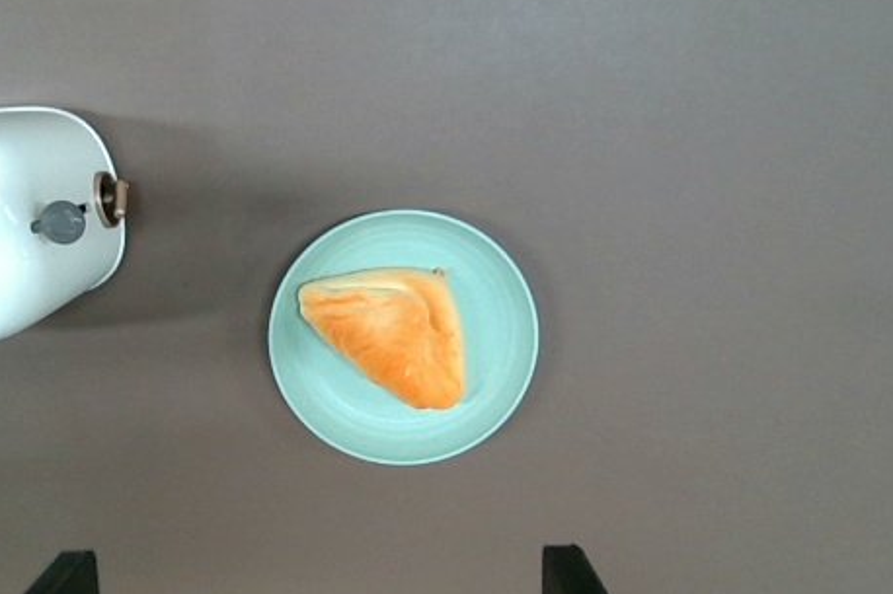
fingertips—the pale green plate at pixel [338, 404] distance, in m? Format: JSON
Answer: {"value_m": 0.43}
